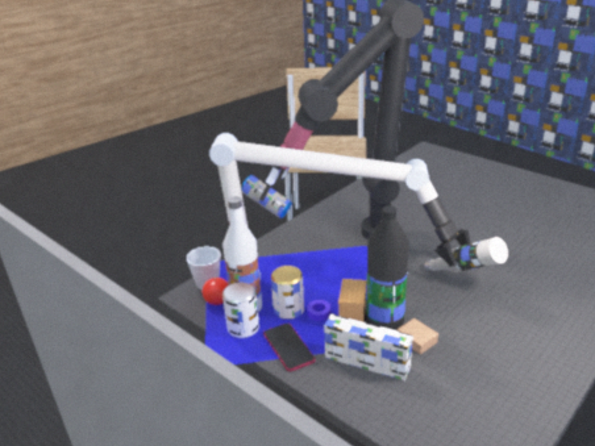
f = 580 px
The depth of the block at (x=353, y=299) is 131 cm.
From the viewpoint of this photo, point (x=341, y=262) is 158 cm away.
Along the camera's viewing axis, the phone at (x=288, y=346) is 130 cm out.
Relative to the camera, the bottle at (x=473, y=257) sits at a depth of 136 cm.
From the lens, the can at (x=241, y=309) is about 129 cm away.
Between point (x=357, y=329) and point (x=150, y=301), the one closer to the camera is point (x=357, y=329).
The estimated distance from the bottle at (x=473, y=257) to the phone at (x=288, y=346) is 48 cm.
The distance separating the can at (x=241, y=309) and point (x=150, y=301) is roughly 164 cm.
